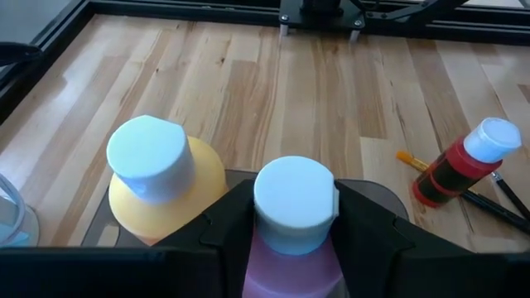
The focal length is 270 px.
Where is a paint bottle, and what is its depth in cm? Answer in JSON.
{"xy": [472, 157], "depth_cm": 19.8}
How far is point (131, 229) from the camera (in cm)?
10.3
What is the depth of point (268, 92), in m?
0.341
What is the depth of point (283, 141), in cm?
29.9
